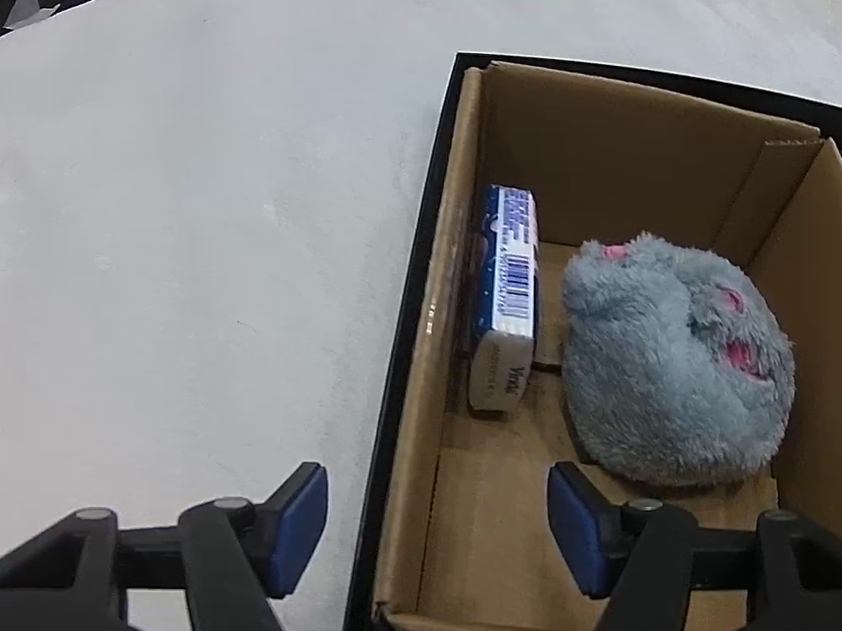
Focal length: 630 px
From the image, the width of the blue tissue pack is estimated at 0.019 metres.
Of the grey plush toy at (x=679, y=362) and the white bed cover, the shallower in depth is the grey plush toy.
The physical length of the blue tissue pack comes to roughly 0.078 metres.
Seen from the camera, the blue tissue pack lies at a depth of 0.193 metres.
